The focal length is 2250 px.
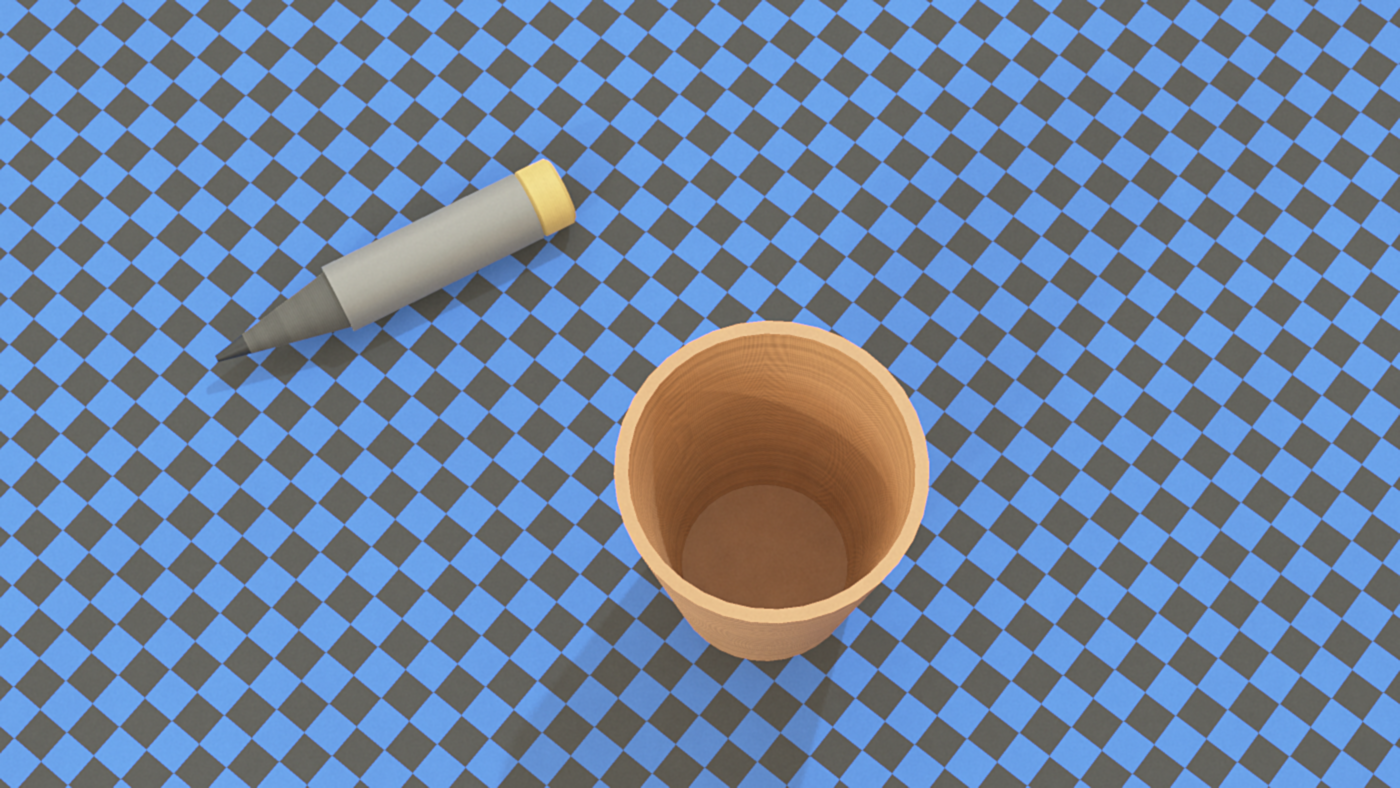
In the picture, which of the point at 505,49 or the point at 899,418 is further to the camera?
the point at 505,49

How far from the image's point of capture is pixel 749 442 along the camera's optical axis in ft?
1.811

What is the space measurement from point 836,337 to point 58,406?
0.719 ft

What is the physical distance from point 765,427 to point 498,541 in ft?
0.265

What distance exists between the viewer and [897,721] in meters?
0.562

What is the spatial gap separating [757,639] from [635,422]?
0.061m

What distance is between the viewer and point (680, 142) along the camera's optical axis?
612mm

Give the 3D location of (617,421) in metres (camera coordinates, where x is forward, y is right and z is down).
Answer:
(0.587, -0.022, 0.007)

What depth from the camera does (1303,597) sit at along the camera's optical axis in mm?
571

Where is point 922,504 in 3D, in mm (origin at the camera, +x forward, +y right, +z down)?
(486, 48, 24)

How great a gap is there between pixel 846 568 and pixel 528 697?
0.086 metres

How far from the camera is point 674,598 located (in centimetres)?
51.1

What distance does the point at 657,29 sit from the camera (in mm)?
623

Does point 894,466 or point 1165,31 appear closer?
point 894,466

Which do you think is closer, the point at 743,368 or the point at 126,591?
the point at 743,368

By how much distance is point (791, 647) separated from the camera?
0.538 metres

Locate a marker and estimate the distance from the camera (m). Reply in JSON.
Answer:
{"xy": [417, 260], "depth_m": 0.583}

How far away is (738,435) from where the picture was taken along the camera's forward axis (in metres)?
0.547
